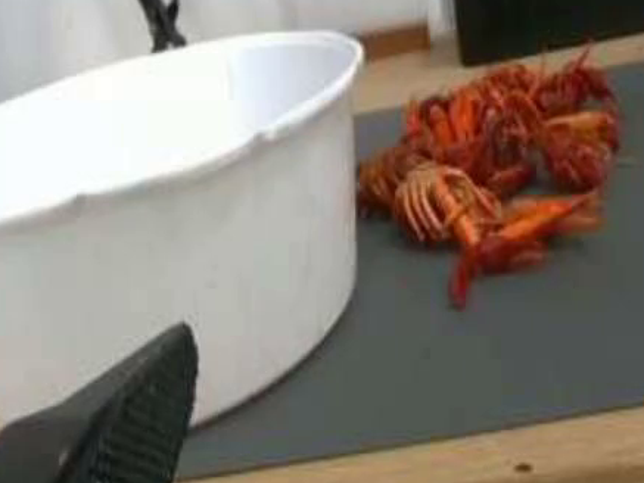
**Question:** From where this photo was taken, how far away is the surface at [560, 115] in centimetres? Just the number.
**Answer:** 49.1

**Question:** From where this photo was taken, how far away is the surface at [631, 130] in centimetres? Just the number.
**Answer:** 47.3

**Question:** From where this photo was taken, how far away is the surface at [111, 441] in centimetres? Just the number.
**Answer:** 9.6

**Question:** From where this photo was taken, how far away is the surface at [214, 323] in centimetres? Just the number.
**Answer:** 29.5

